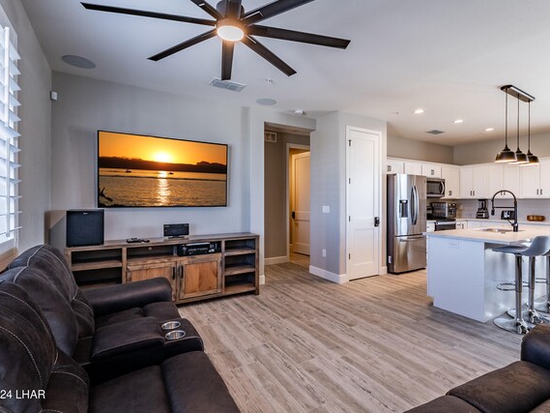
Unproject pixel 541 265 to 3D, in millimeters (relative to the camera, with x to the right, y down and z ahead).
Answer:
(3480, 769, 3675)

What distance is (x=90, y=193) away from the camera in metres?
3.56

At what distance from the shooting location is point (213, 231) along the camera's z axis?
4.27 metres

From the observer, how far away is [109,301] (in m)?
2.16

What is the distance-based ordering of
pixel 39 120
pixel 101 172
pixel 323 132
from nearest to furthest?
1. pixel 39 120
2. pixel 101 172
3. pixel 323 132

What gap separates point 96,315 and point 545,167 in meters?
7.49

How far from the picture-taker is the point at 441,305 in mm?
3357

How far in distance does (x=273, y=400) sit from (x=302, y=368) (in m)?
0.42

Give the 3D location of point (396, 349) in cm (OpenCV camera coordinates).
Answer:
(105, 123, 248)

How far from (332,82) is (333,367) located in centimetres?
302

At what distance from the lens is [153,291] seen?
7.70 feet

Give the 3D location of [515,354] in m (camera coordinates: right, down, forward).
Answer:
(2.00, 1.23, 2.35)

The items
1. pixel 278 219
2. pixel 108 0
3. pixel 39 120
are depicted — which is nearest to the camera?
pixel 108 0

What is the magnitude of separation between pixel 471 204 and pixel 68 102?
26.5ft

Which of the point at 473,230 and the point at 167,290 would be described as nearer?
the point at 167,290

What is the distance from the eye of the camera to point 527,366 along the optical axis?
130cm

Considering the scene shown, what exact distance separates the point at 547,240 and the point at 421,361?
5.36 ft

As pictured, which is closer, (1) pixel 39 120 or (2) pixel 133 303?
(2) pixel 133 303

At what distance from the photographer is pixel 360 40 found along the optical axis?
2575 millimetres

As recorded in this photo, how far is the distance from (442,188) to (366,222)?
7.82ft

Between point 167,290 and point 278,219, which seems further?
point 278,219

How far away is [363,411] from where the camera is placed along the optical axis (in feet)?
5.80

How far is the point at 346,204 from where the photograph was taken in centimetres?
467
